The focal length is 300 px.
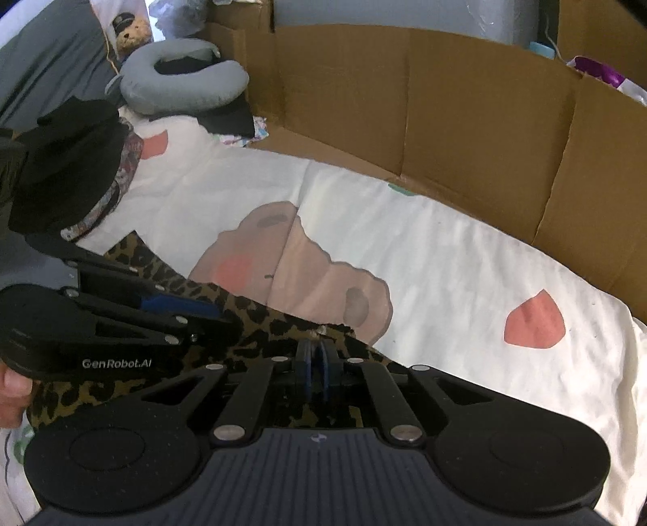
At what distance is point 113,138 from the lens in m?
0.35

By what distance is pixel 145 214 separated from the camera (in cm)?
32.8

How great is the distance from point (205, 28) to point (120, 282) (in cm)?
70.2

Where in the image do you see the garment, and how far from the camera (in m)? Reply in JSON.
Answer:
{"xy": [259, 324], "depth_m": 0.175}

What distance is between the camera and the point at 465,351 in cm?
19.8

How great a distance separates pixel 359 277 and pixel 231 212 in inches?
6.51

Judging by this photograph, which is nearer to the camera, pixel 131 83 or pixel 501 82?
pixel 501 82

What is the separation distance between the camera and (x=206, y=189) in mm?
358

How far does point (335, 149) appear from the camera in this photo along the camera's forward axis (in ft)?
1.53

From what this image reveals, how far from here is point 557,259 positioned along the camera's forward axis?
26.7cm

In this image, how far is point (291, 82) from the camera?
0.46 meters

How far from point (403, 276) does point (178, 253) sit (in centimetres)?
21.6

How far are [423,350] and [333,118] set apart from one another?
0.39 meters

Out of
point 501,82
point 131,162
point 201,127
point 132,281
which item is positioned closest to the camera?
point 132,281

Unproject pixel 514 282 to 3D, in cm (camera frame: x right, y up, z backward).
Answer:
(18.1, -0.7, -23.8)

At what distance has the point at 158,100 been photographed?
0.42 m

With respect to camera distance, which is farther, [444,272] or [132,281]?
[444,272]

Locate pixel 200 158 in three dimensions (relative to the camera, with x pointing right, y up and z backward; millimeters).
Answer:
(-180, 177, -413)

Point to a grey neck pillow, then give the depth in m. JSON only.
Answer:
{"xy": [182, 81], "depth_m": 0.427}
